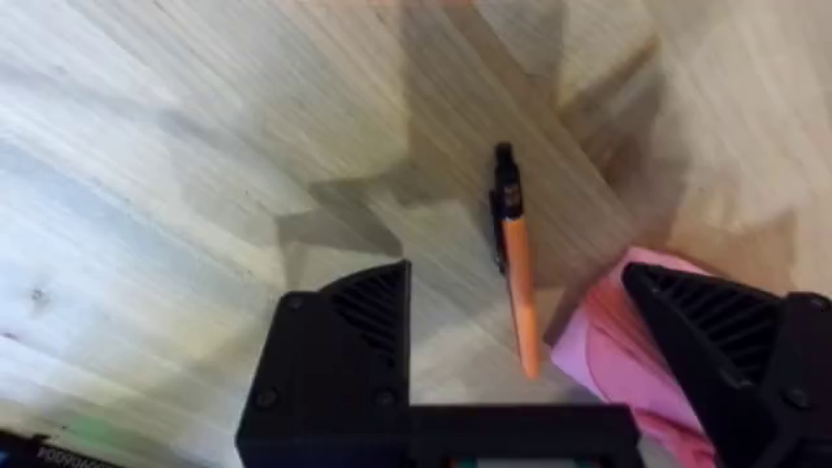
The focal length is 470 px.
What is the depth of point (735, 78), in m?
0.194
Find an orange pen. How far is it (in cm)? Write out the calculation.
Position in the image: (507, 194)
Endpoints: (498, 263), (529, 259)
Size in the image = sqrt((529 - 498)^2 + (263 - 259)^2) = 31 px
Physical size ≈ 1.4 cm
Depth = focal length * physical size / size in the image = 470 * 1.4 / 31 = 21.2 cm
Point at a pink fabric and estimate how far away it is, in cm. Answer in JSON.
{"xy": [605, 351], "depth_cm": 21.1}
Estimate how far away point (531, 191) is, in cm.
20.6
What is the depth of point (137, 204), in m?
0.180
